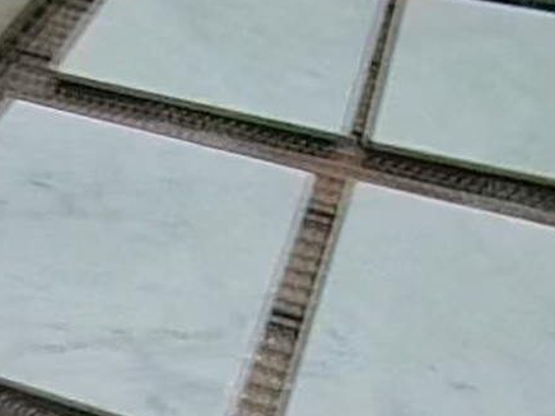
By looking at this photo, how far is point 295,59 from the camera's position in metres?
0.910

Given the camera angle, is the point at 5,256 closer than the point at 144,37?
Yes

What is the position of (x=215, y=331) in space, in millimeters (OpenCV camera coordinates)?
(-47, 94, 650)

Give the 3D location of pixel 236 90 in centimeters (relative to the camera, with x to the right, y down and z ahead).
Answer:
(-4.4, -11.8, 88.5)

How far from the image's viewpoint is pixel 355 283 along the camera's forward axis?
2.318 ft

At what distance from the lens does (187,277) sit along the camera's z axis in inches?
27.03

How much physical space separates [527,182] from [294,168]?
226 mm

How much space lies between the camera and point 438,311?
26.93 inches

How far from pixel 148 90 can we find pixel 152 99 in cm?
1.5

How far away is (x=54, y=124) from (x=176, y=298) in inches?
9.37

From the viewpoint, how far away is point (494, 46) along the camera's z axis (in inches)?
38.95

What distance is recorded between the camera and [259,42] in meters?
0.933

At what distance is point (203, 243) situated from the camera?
0.719 m

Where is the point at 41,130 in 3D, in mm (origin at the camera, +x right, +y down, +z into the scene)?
(-220, -73, 789)

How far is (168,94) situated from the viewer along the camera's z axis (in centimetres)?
87.8

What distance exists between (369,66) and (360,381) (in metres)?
0.397

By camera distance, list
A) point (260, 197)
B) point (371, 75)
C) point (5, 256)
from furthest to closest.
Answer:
point (371, 75) → point (260, 197) → point (5, 256)

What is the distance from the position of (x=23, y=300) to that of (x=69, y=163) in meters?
0.161

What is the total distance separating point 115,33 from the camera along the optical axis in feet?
3.038

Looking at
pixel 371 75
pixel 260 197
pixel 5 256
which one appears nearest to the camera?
pixel 5 256

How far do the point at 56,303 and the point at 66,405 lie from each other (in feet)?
0.295
